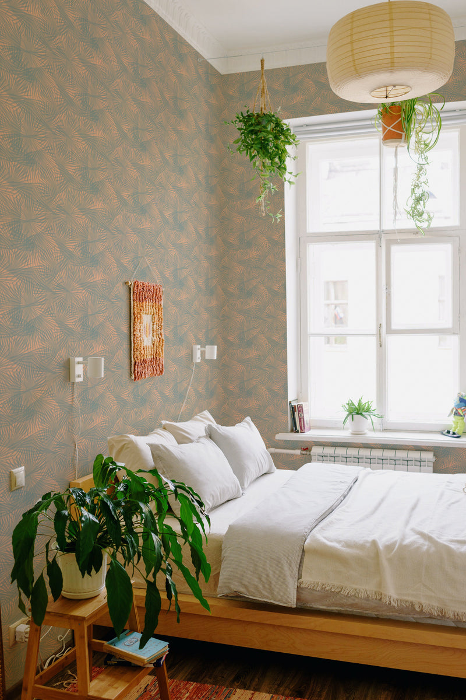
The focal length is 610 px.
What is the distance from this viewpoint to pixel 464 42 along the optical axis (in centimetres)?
398

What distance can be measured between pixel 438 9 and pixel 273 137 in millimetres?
1591

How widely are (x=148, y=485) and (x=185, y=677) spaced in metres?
1.01

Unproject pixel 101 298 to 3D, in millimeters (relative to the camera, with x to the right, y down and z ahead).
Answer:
(-633, -246, 2932)

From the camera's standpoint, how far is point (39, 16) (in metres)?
2.47

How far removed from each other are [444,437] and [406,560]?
2139mm

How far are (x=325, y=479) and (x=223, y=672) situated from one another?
3.46ft

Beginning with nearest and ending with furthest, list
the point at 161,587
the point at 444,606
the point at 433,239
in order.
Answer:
the point at 444,606, the point at 161,587, the point at 433,239

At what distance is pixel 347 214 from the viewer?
4.61 m

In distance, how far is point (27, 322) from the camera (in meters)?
2.41

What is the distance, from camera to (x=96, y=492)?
1934 mm

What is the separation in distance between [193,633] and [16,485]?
3.22 ft

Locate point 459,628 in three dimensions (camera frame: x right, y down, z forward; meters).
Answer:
(0.83, 1.02, 2.23)

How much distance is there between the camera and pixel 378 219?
4.52 metres

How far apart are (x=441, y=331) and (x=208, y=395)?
174cm

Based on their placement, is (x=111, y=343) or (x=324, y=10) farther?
(x=324, y=10)

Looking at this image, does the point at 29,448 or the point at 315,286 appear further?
the point at 315,286

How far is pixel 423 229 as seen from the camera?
14.5 feet

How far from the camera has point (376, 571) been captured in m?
2.27

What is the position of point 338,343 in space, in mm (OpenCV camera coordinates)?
(812, -51, 4672)

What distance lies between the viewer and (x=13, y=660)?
233cm

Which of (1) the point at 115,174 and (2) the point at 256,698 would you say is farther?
(1) the point at 115,174

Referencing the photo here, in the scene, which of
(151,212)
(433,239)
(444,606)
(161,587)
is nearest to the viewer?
(444,606)
